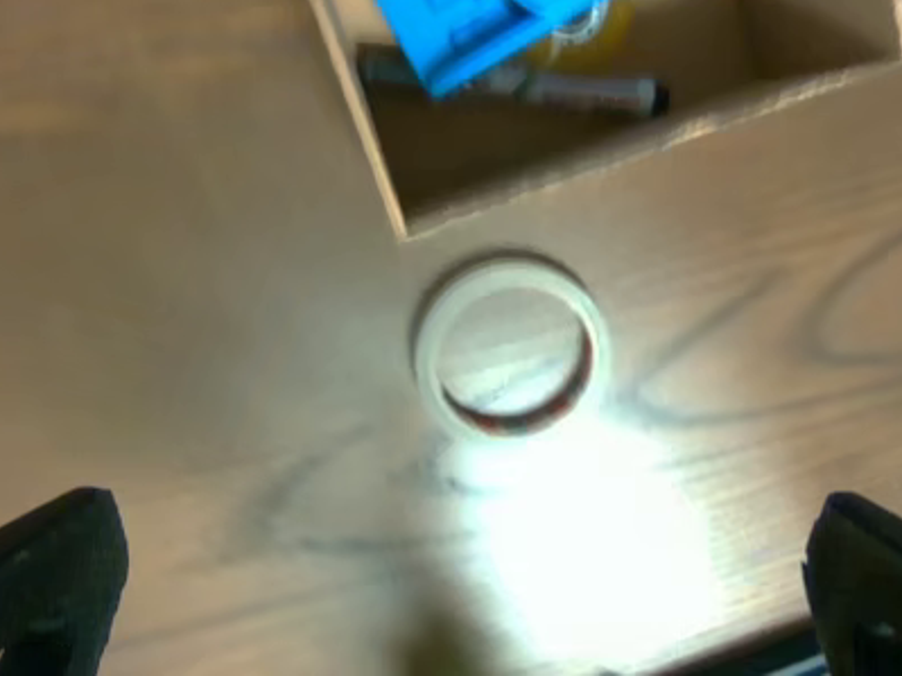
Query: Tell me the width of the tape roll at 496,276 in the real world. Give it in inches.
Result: 3.8 inches
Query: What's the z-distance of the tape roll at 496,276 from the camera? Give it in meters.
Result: 0.345 meters
